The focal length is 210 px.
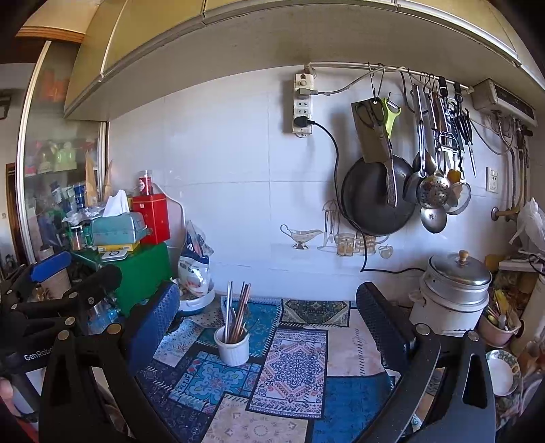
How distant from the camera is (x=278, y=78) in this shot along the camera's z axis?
1.804ft

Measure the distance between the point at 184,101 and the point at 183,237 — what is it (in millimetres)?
532

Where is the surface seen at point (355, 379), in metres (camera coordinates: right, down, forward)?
(0.230, 0.398, 0.397)

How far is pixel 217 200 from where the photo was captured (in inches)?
27.89

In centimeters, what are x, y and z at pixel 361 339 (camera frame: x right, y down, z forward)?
(29.9, 36.1, 54.4)

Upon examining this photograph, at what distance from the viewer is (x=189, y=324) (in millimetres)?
644

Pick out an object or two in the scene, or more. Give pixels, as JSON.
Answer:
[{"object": "rice cooker", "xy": [452, 293]}, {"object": "plate", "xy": [503, 373]}, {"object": "black cord", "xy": [384, 270]}]

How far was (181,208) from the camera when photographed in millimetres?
758

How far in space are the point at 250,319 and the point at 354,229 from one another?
464 mm

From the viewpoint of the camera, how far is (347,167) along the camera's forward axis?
0.565m

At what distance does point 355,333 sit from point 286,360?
243 millimetres

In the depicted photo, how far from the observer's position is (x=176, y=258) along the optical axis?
812 mm

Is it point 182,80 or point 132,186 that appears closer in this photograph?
point 182,80

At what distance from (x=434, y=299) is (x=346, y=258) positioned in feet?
1.024

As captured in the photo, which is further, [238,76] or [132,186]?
[132,186]

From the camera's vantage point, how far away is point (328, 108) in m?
0.535

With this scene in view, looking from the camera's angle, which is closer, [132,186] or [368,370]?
[368,370]

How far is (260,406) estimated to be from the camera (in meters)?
0.349
